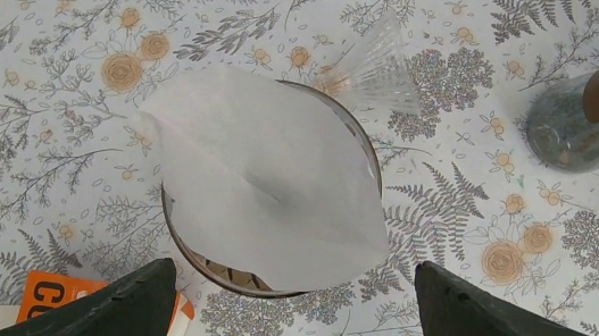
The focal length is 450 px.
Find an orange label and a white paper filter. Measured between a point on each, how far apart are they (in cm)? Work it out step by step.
Orange label: at (48, 290), depth: about 36.1 cm
White paper filter: at (269, 182), depth: about 19.3 cm
Difference in the image plane: about 20.8 cm
Depth difference = 36.1 - 19.3 = 16.8 cm
Distance = sqrt(difference in the image plane^2 + depth difference^2) = sqrt(20.8^2 + 16.8^2) = 26.7 cm
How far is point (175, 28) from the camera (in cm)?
43.7
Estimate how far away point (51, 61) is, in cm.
43.3
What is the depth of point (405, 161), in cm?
42.6
